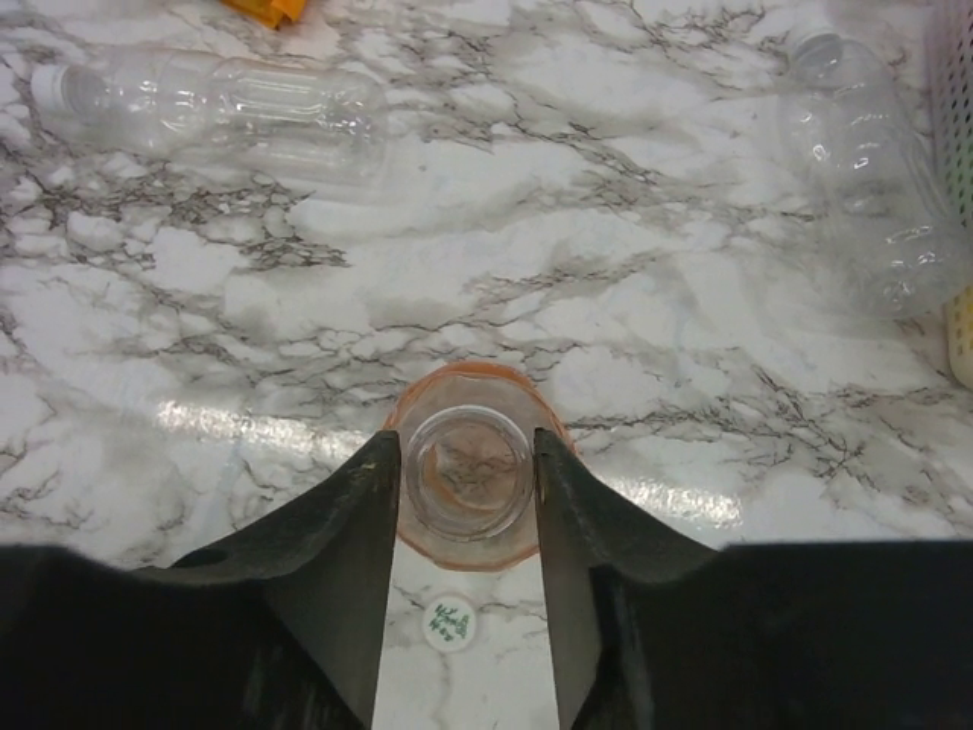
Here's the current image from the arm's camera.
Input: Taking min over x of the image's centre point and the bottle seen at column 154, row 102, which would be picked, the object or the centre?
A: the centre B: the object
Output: B
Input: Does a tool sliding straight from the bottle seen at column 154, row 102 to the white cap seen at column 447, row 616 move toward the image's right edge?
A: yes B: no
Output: A
